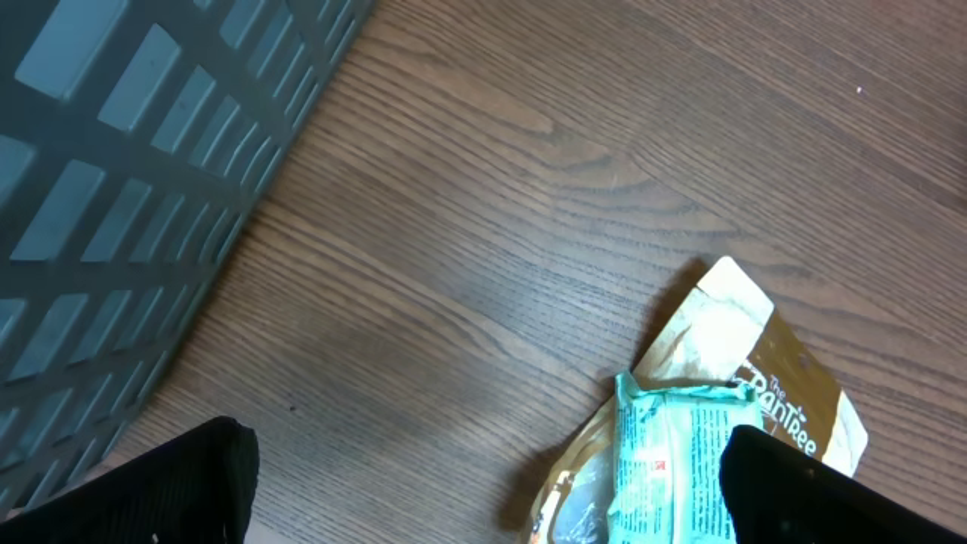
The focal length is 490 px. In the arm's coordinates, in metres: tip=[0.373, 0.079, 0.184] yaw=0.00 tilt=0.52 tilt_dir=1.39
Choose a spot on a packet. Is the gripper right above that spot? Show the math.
Packet: at (727, 340)
Spot straight below the gripper: (449, 347)
Offset right in the picture ≈ 0.150 m
Offset up in the picture ≈ 0.008 m
Picture right, in the arm's axes = (cos(yaw), sin(yaw)) = (cos(0.00), sin(0.00)) = (1.000, 0.000)
Picture up, in the arm's axes = (-sin(yaw), cos(yaw)) = (0.000, 1.000)
Move = offset right * picture right + offset up * picture up = 0.150 * (1.000, 0.000) + 0.008 * (0.000, 1.000) = (0.150, 0.008) m
New position = tip + move = (0.373, 0.079) + (0.150, 0.008) = (0.523, 0.087) m
Length of the move = sqrt(0.150^2 + 0.008^2) = 0.150 m
Lined up (within 0.02 m)? 0.150 >= 0.02, so no
